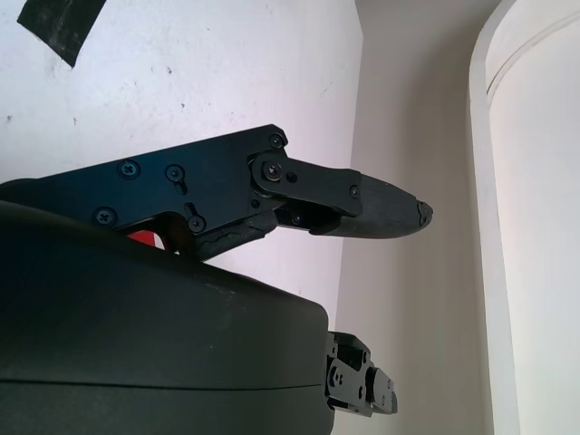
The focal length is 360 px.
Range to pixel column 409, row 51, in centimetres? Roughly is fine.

Approximately 100 centimetres

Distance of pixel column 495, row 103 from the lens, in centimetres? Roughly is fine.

Approximately 85 centimetres

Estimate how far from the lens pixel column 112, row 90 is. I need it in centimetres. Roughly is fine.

Approximately 21 centimetres

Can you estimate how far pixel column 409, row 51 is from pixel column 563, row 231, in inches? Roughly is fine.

Approximately 24 inches

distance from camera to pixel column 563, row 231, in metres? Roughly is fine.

Approximately 0.73 metres

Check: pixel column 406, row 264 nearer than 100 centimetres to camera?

Yes

